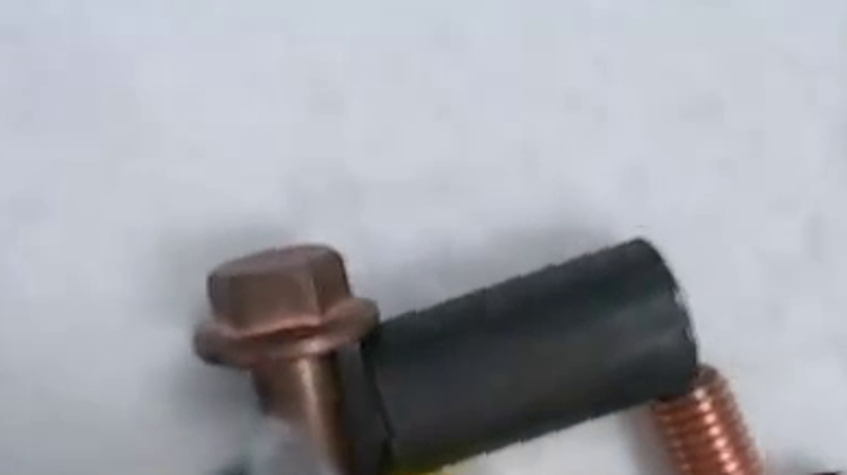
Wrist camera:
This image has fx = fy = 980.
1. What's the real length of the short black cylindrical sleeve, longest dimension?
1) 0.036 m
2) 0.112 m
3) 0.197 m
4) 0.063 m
1
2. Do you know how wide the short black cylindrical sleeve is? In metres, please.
0.018 m
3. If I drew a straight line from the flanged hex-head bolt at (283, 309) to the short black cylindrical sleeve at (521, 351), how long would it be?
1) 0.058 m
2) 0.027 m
2
